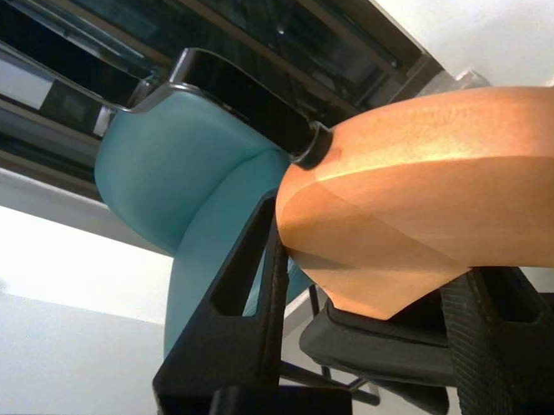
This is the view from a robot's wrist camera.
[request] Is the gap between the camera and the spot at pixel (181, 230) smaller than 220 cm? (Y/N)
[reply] Y
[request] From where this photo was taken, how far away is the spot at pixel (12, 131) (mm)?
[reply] Approximately 1119 mm
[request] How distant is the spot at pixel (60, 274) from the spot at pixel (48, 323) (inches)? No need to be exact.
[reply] Approximately 7 in
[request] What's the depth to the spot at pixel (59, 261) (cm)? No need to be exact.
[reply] Approximately 131 cm
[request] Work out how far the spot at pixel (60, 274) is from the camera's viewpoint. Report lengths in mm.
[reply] Approximately 1352 mm
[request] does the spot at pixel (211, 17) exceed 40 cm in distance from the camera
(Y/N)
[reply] Y
